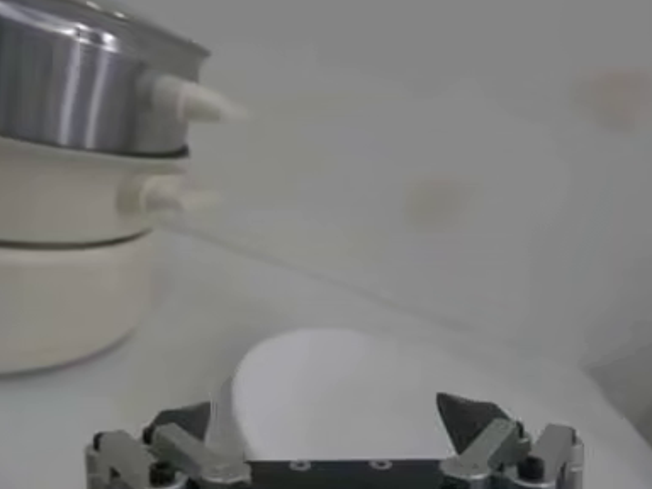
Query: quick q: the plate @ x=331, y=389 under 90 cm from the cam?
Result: Yes
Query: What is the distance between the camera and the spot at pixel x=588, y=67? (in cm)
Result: Around 66.8 cm
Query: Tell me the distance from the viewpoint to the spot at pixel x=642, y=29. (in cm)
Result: Around 65.6 cm
